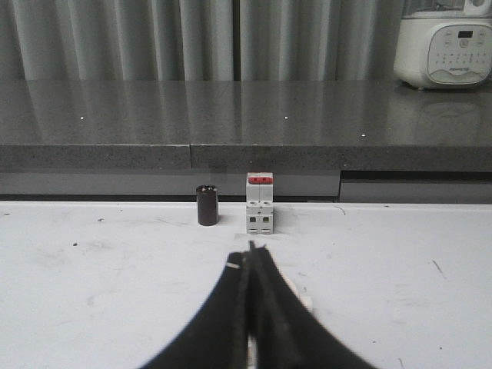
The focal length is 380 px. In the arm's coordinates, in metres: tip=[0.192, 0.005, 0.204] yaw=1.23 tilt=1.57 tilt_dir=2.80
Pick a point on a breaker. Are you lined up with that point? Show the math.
Breaker: pixel (260, 203)
Where the gripper would land if lowered straight down: below the picture
Gap right in the picture ≈ 0.010 m
Gap up in the picture ≈ 0.356 m
Picture right, in the arm's axes = (cos(yaw), sin(yaw)) = (cos(1.23), sin(1.23)) = (0.334, 0.942)
Picture up, in the arm's axes = (-sin(yaw), cos(yaw)) = (-0.942, 0.334)
Move = gap right × picture right + gap up × picture up = 0.010 × (0.334, 0.942) + 0.356 × (-0.942, 0.334) = (-0.332, 0.128) m
Target = tip + move = (0.192, 0.005) + (-0.332, 0.128) = (-0.140, 0.133) m
Length of the move = √((-0.332)² + 0.128²) = 0.356 m
Lined up (within 0.02 m)? 0.356 ≥ 0.02, so no
